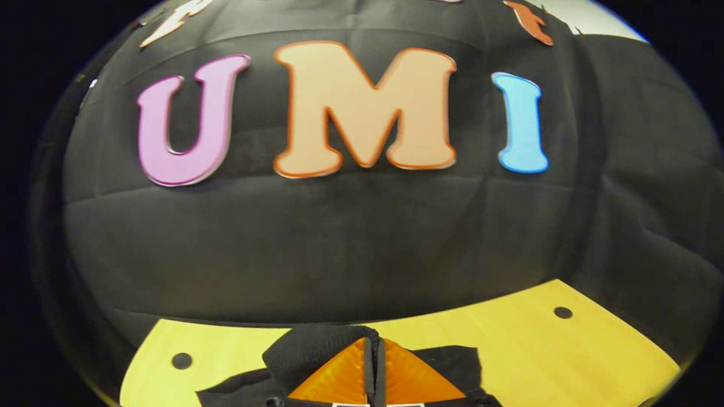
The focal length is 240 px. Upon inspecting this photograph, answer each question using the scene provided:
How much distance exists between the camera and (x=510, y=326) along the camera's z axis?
0.362m

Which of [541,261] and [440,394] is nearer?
[440,394]

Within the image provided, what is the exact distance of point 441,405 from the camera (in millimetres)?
51

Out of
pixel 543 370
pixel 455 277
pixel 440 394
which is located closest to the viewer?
pixel 440 394

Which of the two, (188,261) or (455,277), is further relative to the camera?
(455,277)

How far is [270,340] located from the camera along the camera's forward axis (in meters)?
0.331

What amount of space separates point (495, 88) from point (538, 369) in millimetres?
627

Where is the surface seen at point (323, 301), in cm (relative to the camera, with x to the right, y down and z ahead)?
(-8.0, 21.9, 43.1)

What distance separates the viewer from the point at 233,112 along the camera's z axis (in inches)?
14.22

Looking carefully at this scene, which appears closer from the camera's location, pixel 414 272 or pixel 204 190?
pixel 204 190

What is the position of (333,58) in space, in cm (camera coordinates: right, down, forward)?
(-5.7, -30.3, 35.8)

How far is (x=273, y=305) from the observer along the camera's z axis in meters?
0.411

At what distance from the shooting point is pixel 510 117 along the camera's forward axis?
1.339 ft

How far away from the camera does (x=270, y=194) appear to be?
1.289ft

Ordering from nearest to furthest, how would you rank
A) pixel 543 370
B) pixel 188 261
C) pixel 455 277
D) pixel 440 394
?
1. pixel 440 394
2. pixel 543 370
3. pixel 188 261
4. pixel 455 277

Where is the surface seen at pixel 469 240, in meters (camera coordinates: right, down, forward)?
(0.225, 0.084, 0.455)

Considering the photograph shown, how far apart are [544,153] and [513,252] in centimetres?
29.2

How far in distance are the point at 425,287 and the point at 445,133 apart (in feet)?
1.169

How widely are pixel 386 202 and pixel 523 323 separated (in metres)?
0.420

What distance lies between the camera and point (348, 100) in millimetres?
377

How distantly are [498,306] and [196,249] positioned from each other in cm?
66.8

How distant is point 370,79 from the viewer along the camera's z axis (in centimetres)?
36.8

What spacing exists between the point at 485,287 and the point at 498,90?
52.6 cm
